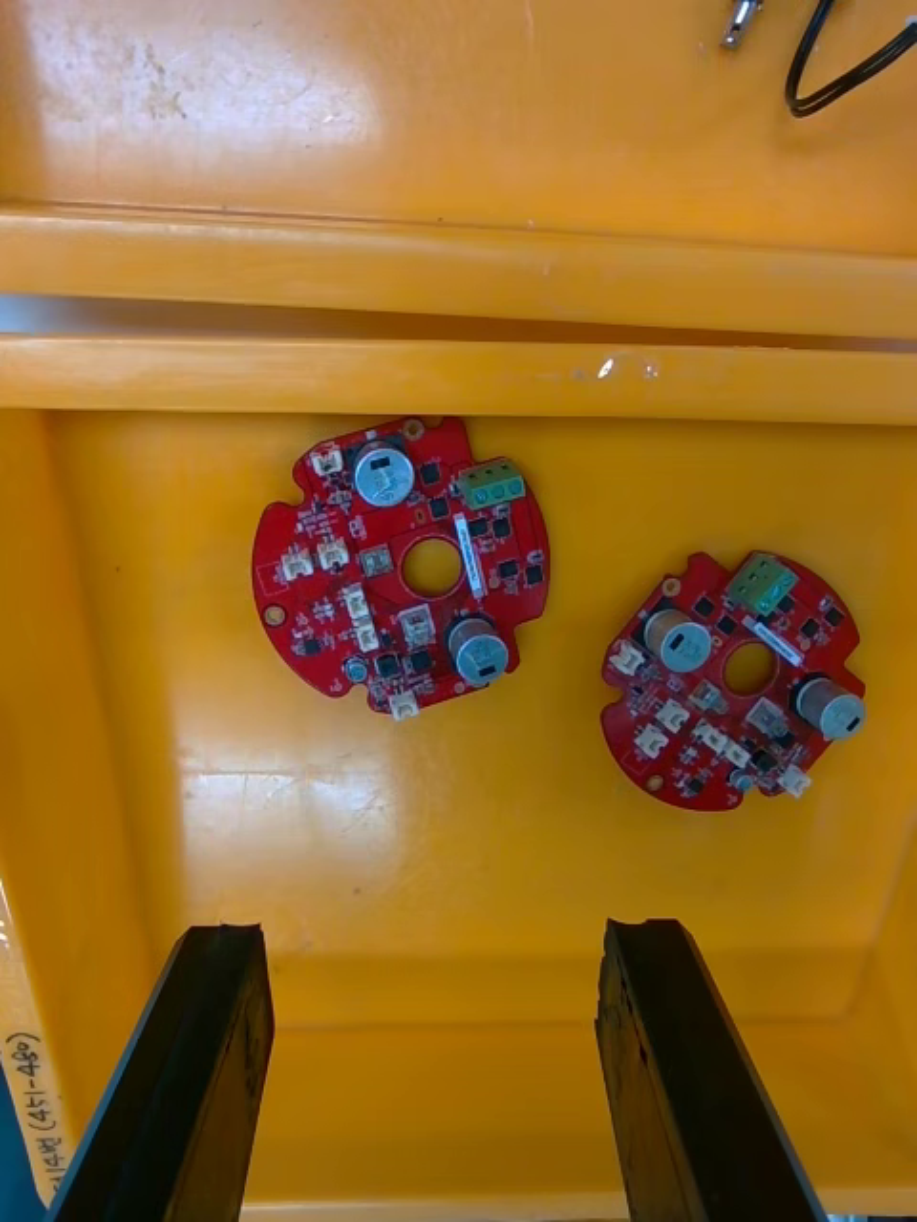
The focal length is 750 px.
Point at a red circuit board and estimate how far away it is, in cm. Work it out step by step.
Position in the image: (314, 625)
Endpoints: (263, 619), (540, 510)
Apparent size = sqrt((540 - 263)^2 + (619 - 510)^2) = 298 px
Physical size: about 9.0 cm
Distance = focal length * physical size / apparent size = 750 * 9.0 / 298 = 22.7 cm
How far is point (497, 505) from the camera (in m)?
0.226
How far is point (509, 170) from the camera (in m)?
0.196
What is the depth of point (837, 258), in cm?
14.9
